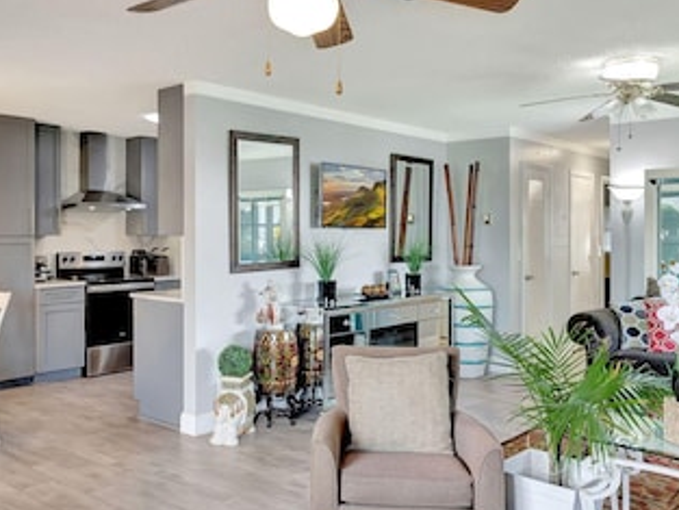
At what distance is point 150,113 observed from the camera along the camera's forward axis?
553cm

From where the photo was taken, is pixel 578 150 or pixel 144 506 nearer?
pixel 144 506

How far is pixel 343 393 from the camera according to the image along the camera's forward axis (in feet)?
9.69

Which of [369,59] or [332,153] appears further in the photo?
[332,153]

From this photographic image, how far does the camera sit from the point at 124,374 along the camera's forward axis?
663 cm

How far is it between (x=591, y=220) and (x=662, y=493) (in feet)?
18.1

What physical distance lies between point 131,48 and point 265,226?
1899 mm

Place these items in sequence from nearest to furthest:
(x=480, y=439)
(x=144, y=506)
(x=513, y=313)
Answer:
1. (x=480, y=439)
2. (x=144, y=506)
3. (x=513, y=313)

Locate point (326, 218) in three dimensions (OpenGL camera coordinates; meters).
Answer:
(-0.12, 0.33, -5.75)

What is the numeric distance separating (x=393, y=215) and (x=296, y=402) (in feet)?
7.58

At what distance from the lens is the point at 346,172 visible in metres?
5.90

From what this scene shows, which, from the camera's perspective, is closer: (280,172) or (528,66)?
(528,66)

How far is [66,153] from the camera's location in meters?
6.74

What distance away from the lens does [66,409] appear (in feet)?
17.3

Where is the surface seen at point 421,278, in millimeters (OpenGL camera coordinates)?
(839, -238, -6891)

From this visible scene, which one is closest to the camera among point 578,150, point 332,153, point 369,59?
point 369,59

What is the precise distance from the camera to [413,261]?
649 centimetres

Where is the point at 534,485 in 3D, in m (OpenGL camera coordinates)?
(0.77, -0.91, -2.71)

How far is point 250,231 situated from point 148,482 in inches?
79.7

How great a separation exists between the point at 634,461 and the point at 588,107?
12.2 ft

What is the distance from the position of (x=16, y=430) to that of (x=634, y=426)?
4.01m

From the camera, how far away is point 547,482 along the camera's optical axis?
2779mm

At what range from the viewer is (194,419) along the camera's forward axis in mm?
4652
